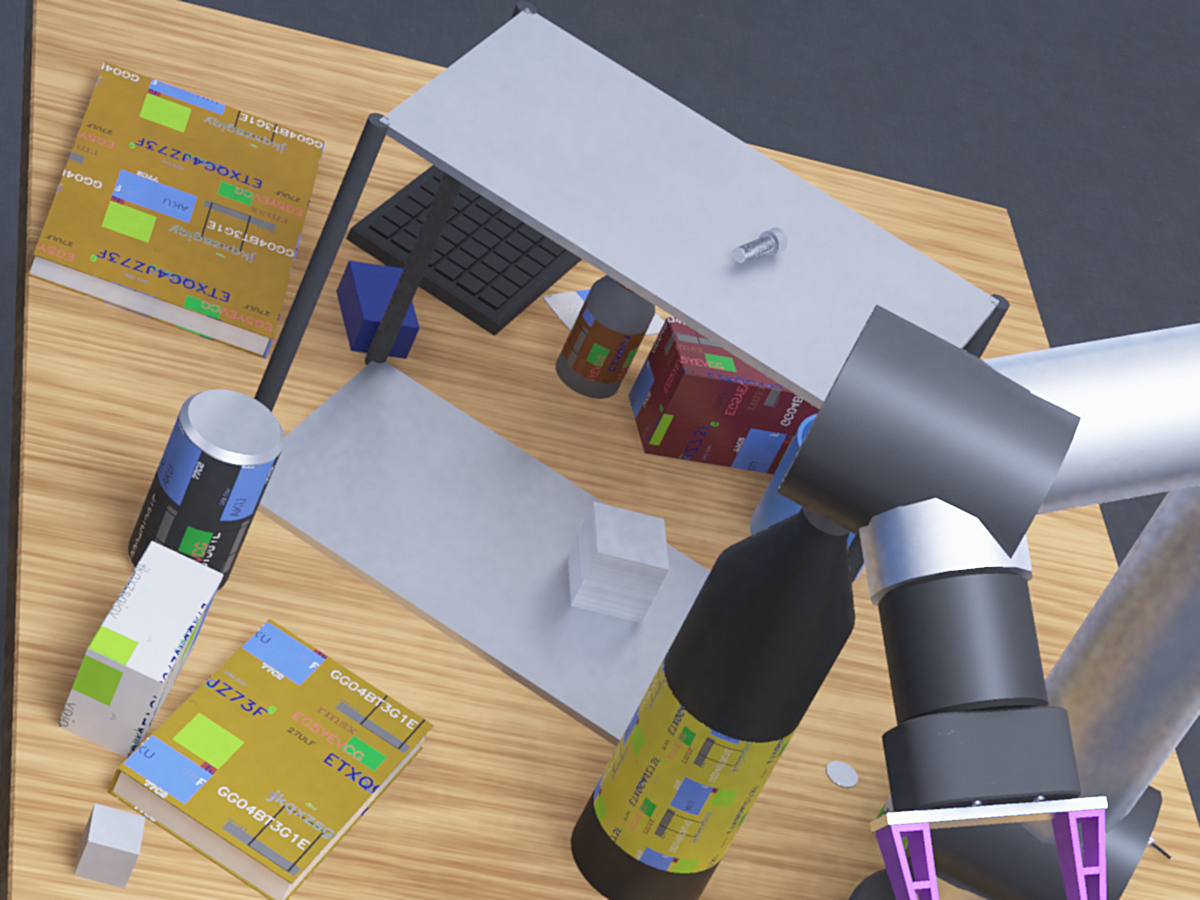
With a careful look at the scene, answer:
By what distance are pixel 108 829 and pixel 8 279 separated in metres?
1.605

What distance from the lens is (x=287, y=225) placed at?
2.471 meters

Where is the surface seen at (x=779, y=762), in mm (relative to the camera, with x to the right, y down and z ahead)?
(116, 201, 2264)

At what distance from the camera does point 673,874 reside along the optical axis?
2.094 metres

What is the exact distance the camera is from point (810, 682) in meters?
2.006

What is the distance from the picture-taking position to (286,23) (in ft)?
13.194

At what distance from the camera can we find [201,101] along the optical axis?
2.545 meters

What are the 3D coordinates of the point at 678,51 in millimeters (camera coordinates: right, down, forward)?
(96, -487, 4294)

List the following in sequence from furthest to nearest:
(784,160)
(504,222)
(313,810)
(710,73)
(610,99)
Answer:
1. (710,73)
2. (784,160)
3. (504,222)
4. (610,99)
5. (313,810)

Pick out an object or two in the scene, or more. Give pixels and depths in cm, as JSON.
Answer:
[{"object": "block", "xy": [370, 305], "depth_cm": 241.8}, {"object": "bolt", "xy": [762, 245], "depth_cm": 211.2}]

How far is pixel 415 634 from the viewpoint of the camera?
2228mm

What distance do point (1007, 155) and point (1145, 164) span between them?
0.221m

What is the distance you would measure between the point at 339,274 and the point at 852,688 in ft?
1.549

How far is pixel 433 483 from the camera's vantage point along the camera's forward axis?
7.666 ft

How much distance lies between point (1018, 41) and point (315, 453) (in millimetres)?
2490

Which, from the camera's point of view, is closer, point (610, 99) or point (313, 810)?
point (313, 810)

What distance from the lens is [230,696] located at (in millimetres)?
2093

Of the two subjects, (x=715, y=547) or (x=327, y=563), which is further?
(x=715, y=547)
